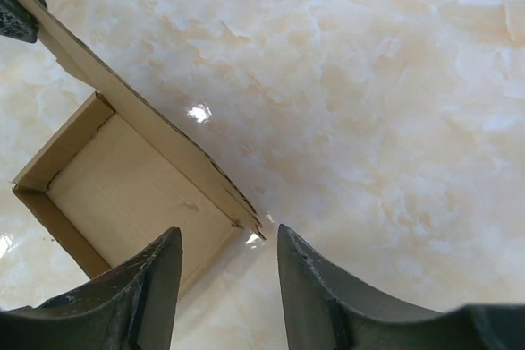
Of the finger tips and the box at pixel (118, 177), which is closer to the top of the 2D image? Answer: The box at pixel (118, 177)
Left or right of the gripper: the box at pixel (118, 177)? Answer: Left
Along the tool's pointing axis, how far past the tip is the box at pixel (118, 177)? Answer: 8.3cm
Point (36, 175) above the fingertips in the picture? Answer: Yes
